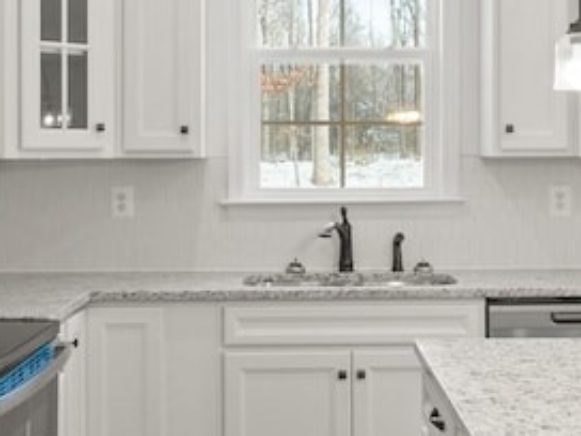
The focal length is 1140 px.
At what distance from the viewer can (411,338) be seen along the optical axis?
375cm

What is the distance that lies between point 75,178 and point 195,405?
1.05 m

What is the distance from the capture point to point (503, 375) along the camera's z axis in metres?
2.23

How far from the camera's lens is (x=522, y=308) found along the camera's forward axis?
3716 mm

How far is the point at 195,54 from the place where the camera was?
13.2 feet

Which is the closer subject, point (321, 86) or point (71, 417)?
point (71, 417)

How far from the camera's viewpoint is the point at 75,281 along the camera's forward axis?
4.01 meters

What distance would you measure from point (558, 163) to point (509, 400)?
96.2 inches

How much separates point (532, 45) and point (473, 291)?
94cm

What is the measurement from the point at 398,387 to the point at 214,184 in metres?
1.10

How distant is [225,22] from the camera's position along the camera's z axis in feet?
14.2

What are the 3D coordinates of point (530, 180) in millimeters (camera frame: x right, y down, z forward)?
(914, -142, 4312)

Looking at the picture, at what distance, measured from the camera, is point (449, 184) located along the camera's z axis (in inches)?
170

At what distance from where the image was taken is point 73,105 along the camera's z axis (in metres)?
3.91

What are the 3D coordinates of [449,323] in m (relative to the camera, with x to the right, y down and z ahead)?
(0.52, 0.35, 3.74)

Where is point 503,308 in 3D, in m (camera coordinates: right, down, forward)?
(0.70, 0.30, 3.72)

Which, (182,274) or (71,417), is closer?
(71,417)

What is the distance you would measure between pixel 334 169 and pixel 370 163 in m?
0.14

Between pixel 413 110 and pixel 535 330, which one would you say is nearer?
pixel 535 330

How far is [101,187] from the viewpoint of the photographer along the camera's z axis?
4.31 meters

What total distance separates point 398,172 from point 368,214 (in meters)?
0.23
